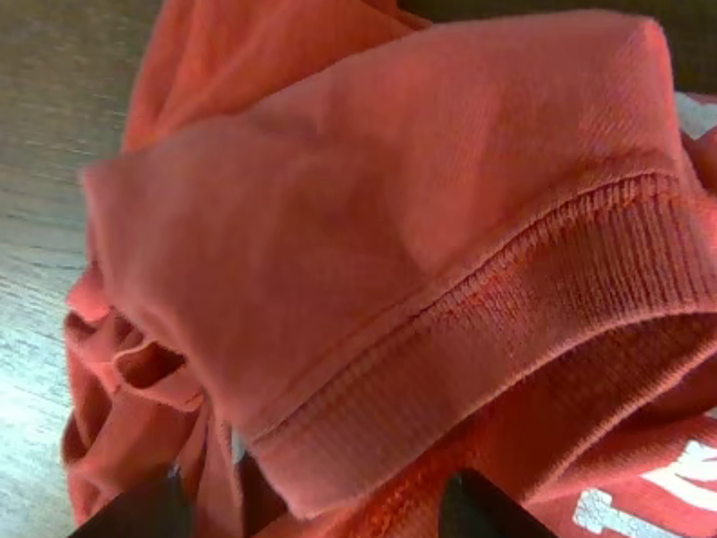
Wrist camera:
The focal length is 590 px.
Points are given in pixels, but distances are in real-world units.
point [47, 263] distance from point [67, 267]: 9 mm
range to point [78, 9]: 192 mm
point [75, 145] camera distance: 202 mm
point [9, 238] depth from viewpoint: 217 mm
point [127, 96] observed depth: 194 mm
